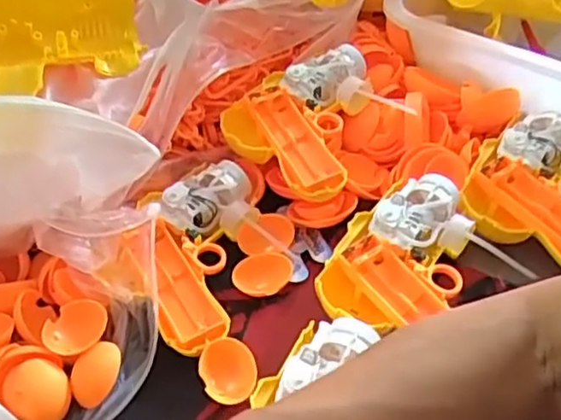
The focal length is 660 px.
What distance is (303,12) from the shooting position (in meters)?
0.561

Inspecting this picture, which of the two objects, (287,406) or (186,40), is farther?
(186,40)

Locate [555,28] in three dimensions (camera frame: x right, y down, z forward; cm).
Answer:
(24.7, -16.3, 59.6)

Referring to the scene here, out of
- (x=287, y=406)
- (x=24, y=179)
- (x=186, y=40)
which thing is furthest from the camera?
(x=186, y=40)

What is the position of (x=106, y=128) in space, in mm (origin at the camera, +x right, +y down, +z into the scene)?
(-104, -49, 396)

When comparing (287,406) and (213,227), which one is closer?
(287,406)

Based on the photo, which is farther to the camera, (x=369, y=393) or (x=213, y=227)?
(x=213, y=227)

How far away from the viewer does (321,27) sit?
1.912 ft

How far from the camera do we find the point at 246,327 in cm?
46.2

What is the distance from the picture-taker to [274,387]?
1.282ft

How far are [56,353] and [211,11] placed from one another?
0.273 metres

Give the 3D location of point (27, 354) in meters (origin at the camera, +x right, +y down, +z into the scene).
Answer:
(-0.160, 0.092, 0.417)

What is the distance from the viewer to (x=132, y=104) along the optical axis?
1.608 feet

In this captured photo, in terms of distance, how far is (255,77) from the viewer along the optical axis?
579mm

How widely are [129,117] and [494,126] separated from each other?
0.301 metres

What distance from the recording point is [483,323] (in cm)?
32.3

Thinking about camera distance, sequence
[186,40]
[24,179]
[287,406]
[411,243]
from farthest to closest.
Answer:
[186,40] > [411,243] > [24,179] > [287,406]

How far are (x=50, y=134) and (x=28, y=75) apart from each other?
78 mm

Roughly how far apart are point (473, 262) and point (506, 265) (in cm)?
2.4

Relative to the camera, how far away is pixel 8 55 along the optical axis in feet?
1.554

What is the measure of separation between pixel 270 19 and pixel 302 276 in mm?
223

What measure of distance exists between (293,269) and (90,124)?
182mm

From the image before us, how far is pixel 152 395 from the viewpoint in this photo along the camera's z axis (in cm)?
42.7
